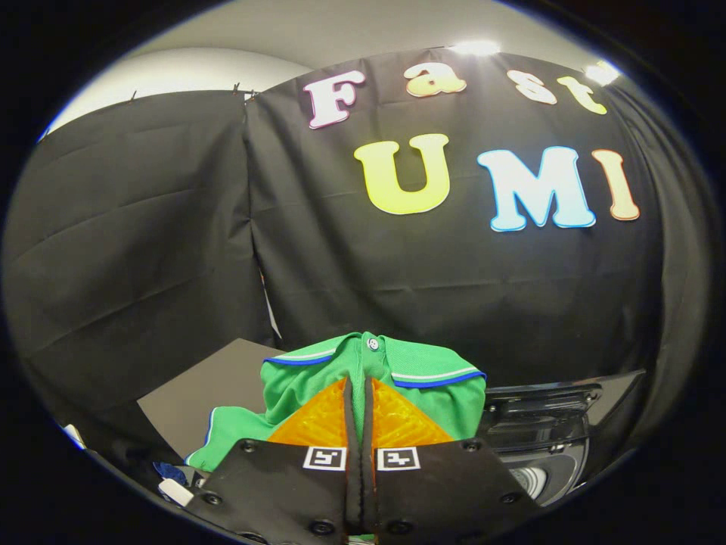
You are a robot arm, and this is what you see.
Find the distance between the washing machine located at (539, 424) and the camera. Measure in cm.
21.2 cm
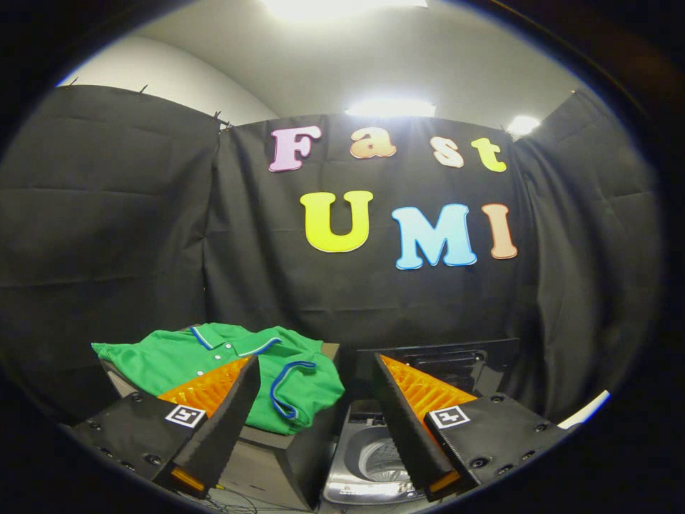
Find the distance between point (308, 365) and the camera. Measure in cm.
28.1 cm
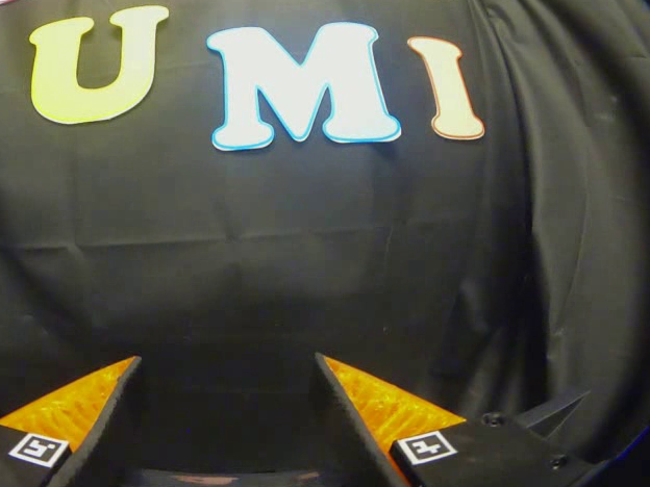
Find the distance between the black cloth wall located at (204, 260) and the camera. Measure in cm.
60.2 cm
